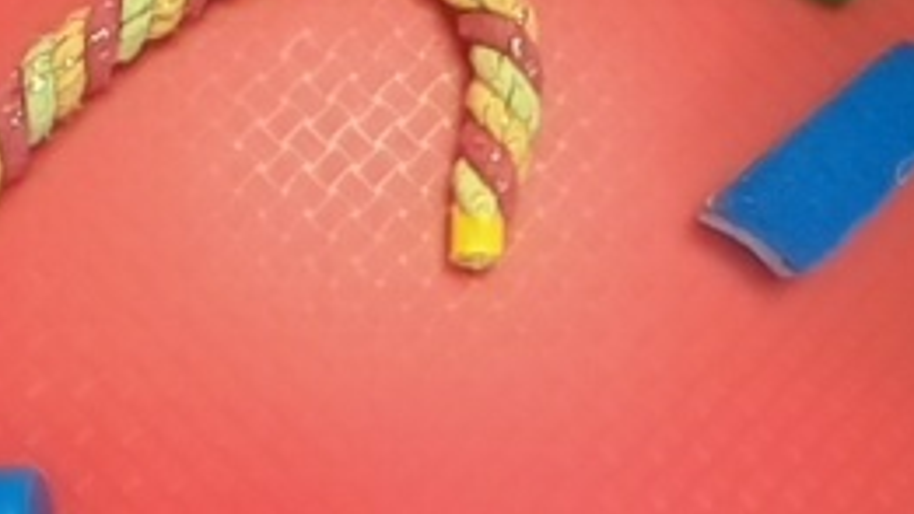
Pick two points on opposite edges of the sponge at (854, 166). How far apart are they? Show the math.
Physical size ≈ 2.8 cm
Edges: (810, 120), (888, 201)
Apparent size = √((888 − 810)² + (201 − 120)²) = 112 px
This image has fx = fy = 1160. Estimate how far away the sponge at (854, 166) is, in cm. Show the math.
Distance from the camera = focal length × physical size ÷ apparent size = 1160 × 2.8 ÷ 112 = 29.0 cm
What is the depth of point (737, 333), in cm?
29.1
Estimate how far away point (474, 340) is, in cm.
28.8
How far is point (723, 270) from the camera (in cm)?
29.2
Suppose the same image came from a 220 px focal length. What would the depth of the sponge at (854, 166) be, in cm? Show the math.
Distance from the camera = focal length × physical size ÷ apparent size = 220 × 2.8 ÷ 112 = 5.5 cm
